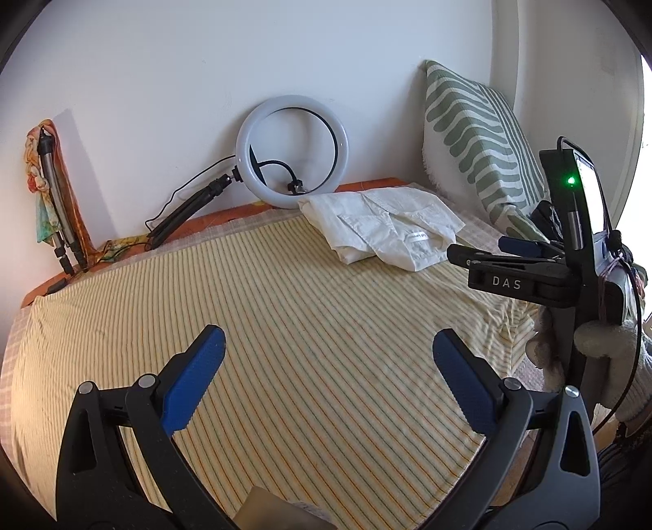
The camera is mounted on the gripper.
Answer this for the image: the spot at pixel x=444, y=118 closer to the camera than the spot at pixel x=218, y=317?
No
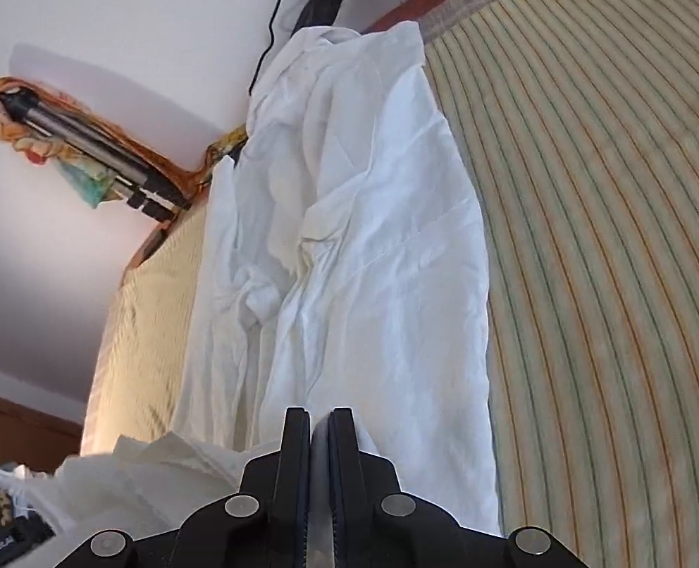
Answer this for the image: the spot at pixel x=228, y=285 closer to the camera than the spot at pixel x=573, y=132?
No
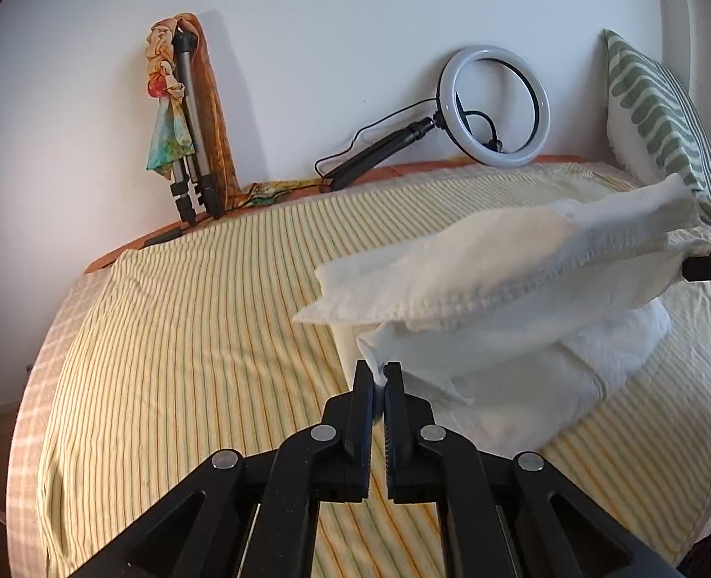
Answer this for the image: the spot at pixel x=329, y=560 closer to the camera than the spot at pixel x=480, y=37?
Yes
